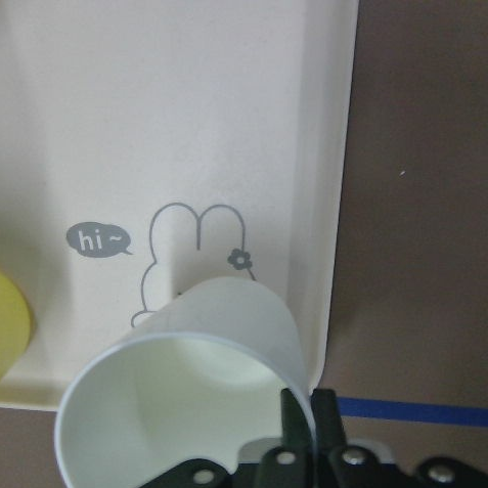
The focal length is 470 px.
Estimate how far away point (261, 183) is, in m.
0.201
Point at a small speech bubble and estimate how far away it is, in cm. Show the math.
Pixel: (94, 239)
Edges: (67, 239), (130, 239)
Apparent size = 130 - 67 = 63 px
Physical size ~ 2.8 cm
Distance = focal length * physical size / apparent size = 470 * 2.8 / 63 = 20.9 cm
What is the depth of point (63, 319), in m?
0.220
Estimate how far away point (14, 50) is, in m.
0.191
